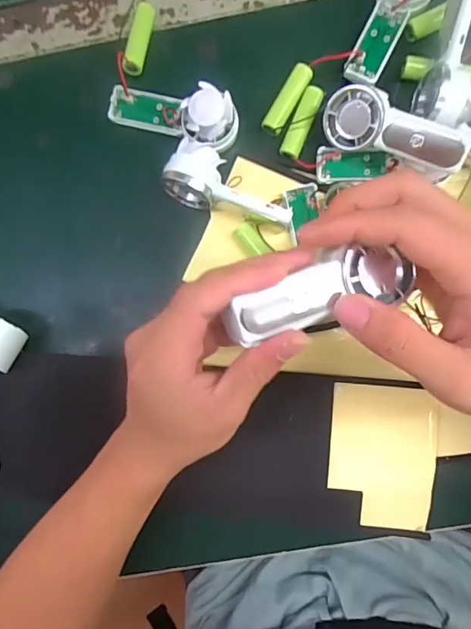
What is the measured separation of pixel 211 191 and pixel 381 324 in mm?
162

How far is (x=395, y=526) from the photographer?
32.4cm

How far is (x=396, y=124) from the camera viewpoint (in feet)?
0.98

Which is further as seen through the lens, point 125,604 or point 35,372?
point 125,604

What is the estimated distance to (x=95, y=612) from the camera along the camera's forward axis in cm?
28.9

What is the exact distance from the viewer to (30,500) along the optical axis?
338mm

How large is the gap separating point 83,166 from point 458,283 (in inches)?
10.78

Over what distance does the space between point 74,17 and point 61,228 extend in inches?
6.33

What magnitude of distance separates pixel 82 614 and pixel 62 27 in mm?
418

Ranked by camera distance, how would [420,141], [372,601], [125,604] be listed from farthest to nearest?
[125,604] → [372,601] → [420,141]

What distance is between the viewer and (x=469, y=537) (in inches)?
17.16

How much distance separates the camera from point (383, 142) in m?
0.31

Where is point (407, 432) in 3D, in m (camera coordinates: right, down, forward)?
(0.124, 0.086, 0.329)

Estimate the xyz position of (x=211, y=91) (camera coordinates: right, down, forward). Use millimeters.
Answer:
(-17, -150, 315)

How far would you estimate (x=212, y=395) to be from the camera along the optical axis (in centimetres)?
23.6

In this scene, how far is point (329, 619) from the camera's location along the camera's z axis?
0.38m

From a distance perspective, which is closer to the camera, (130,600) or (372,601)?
(372,601)

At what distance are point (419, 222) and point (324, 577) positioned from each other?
0.34 m

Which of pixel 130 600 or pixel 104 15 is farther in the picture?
pixel 130 600

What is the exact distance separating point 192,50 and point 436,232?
0.25 metres

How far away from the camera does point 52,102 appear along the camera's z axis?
34.7 cm

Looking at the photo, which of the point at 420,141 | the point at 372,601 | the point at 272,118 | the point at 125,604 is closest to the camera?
the point at 420,141

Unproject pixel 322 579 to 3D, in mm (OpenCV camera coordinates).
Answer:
(79, 240, 404)
